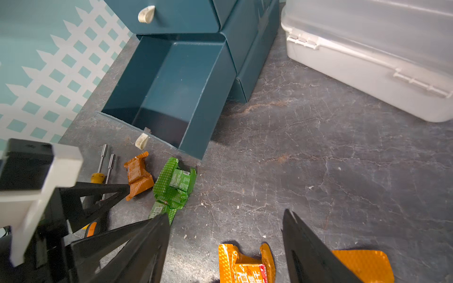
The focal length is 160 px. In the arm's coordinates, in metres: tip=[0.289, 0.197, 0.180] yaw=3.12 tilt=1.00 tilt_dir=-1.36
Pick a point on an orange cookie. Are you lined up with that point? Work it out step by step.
Orange cookie: at (244, 265)
Where the gripper would land if lowered straight down: (261, 228)
Offset right in the image ≈ -0.024 m
Offset up in the image ≈ -0.041 m
Image right, in the arm's axes = (cos(yaw), sin(yaw)) = (cos(3.12), sin(3.12)) = (-1.000, 0.022)
Image up, in the arm's axes = (-sin(yaw), cos(yaw)) = (-0.022, -1.000)
Move = offset right × image right + offset up × image up = -0.024 × (-1.000, 0.022) + (-0.041) × (-0.022, -1.000) = (0.025, 0.040) m
Target = tip + move = (0.289, 0.197) + (0.025, 0.040) = (0.314, 0.237) m
Distance to move = √(0.025² + 0.040²) = 0.047 m
Lined up (within 0.02 m)? 0.047 ≥ 0.02, so no
